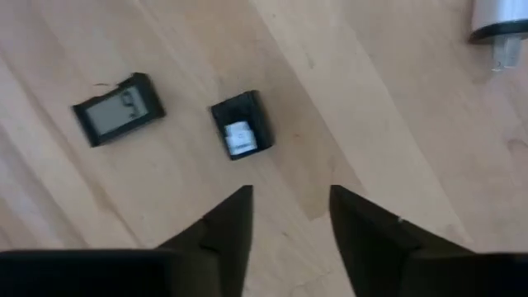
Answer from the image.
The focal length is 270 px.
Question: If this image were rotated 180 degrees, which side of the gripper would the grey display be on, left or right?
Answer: right

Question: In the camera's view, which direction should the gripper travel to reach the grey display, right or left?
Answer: left

